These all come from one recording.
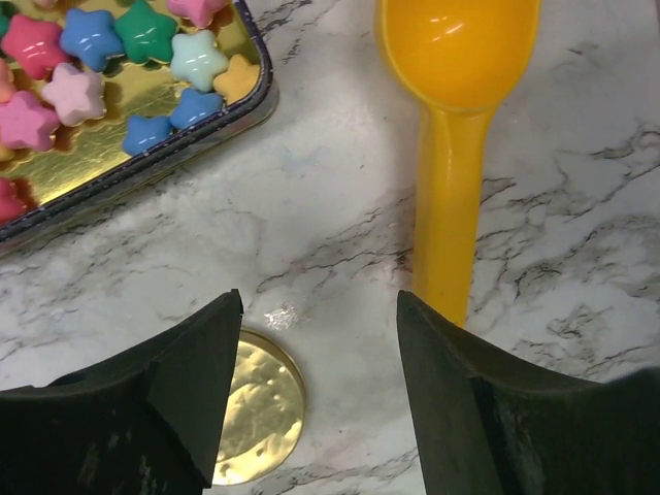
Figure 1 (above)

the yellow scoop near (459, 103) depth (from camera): 0.15 m.
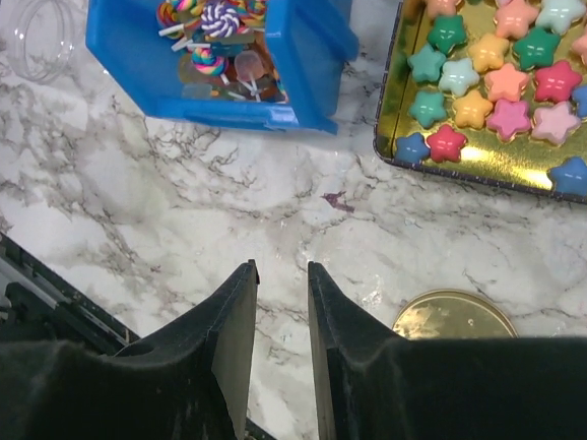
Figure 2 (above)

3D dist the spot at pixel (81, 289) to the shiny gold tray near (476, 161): 0.42 m.
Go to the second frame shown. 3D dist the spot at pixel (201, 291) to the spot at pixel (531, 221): 0.27 m.
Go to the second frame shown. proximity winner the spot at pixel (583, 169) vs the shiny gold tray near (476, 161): The spot at pixel (583, 169).
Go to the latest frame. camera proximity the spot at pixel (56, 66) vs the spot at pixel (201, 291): The spot at pixel (201, 291).
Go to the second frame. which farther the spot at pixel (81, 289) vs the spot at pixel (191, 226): The spot at pixel (81, 289).
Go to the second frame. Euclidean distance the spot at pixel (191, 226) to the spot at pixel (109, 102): 0.17 m.
